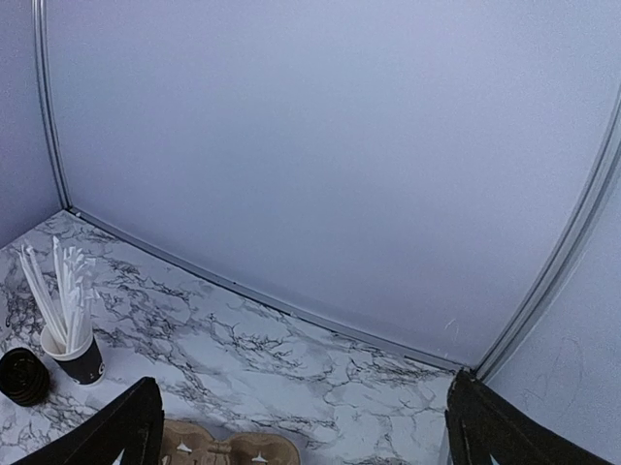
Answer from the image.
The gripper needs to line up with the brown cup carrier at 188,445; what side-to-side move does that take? Left by 0.157 m
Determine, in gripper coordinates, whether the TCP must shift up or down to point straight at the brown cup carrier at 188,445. Down
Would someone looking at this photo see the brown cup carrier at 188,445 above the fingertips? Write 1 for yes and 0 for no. 0
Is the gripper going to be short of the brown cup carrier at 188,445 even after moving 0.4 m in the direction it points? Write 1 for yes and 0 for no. 0
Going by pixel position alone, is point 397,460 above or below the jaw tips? Below
